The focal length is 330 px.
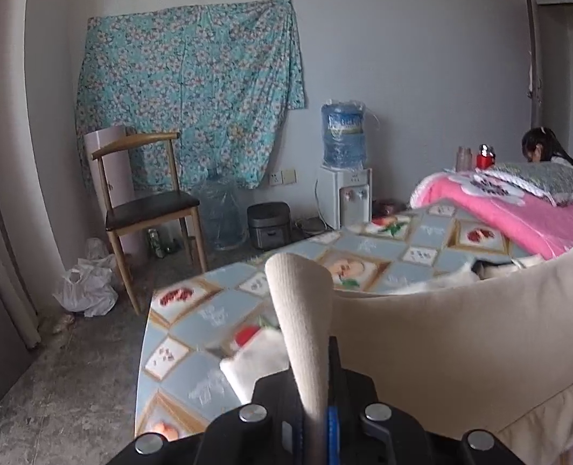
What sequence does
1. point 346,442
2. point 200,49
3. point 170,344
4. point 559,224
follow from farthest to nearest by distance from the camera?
point 200,49 → point 559,224 → point 170,344 → point 346,442

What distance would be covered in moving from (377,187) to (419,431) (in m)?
2.213

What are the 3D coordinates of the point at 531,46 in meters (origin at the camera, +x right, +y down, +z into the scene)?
(1.752, -1.463, 1.654)

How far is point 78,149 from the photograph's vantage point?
1599 millimetres

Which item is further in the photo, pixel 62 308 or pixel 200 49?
pixel 200 49

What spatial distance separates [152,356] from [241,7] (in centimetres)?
192.7

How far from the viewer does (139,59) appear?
5.168 feet

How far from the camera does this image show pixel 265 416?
75 mm

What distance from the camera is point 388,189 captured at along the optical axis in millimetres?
2197

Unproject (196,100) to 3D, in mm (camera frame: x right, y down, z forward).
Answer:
(-515, -760, 1748)

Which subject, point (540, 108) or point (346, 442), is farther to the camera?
point (540, 108)

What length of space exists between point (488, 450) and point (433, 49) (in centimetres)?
248.3

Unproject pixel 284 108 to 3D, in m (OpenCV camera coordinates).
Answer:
(-0.022, -0.745, 1.888)

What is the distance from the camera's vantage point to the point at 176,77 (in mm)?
1673

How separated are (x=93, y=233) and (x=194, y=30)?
4.204ft

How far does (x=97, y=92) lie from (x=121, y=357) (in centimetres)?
145.6

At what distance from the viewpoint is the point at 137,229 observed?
120.1cm

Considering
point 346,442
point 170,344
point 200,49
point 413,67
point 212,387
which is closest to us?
point 346,442

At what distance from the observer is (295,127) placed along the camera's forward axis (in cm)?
194.6

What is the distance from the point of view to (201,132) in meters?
1.817

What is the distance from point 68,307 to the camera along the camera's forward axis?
1.246 m

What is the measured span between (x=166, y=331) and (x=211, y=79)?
1.662 meters

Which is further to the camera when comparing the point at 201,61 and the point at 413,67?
the point at 413,67
